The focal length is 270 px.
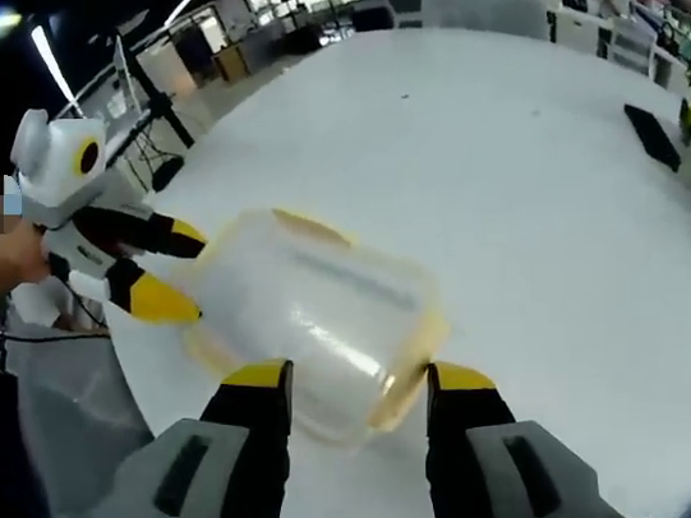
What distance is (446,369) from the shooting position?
96mm

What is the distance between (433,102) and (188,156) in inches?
21.42

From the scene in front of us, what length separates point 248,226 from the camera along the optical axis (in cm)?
30.5

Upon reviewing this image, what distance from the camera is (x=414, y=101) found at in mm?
360

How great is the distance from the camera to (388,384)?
0.167m

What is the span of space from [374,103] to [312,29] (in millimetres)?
5095

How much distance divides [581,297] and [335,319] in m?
0.203

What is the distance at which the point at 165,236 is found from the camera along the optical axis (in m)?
0.184

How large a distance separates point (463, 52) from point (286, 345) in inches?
26.49

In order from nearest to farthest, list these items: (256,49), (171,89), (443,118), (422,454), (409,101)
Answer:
(422,454) < (443,118) < (409,101) < (256,49) < (171,89)

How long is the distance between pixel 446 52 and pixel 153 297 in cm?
69.6

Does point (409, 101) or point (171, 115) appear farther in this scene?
point (171, 115)

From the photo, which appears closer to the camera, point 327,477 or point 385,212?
point 327,477

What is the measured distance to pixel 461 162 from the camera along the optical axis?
0.264 metres

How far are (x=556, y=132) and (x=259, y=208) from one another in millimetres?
405

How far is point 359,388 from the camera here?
17.2cm

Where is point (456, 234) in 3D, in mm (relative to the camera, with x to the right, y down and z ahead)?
(97, -21, 222)

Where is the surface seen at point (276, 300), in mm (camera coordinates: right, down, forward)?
(-62, 38, 236)

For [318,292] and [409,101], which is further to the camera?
[409,101]

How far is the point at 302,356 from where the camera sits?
19.7 cm

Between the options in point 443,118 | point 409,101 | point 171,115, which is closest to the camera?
point 443,118

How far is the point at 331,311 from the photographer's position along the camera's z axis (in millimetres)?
208

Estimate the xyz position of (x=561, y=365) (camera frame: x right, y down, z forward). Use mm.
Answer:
(154, 80, 138)
